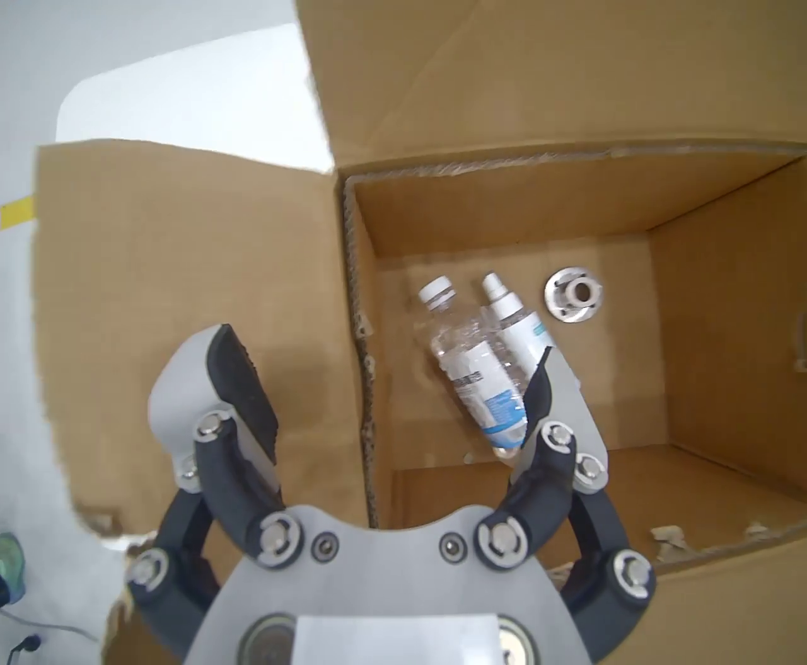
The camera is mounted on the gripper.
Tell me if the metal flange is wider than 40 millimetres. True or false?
True
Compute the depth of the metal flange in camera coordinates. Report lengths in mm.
Roughly 295 millimetres
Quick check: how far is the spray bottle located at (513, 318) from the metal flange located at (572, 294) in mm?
Roughly 70 millimetres
